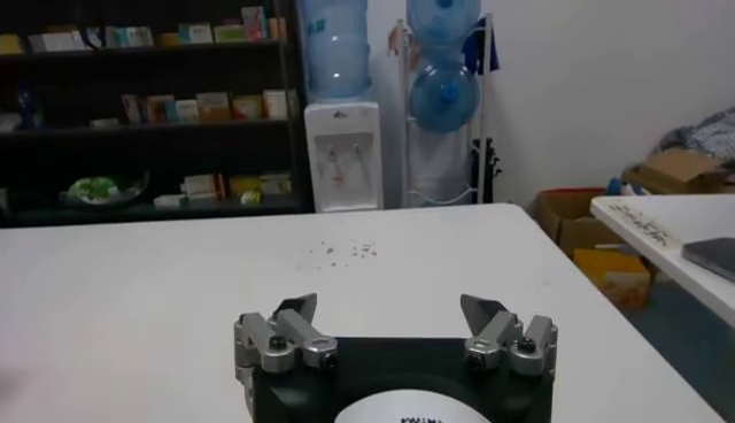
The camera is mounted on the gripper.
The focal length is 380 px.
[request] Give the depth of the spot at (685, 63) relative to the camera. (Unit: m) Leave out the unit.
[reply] 1.78
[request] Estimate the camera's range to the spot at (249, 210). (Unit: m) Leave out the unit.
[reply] 1.73
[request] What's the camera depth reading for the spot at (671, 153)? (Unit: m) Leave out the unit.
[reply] 1.79
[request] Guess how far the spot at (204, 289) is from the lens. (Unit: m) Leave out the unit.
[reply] 0.50
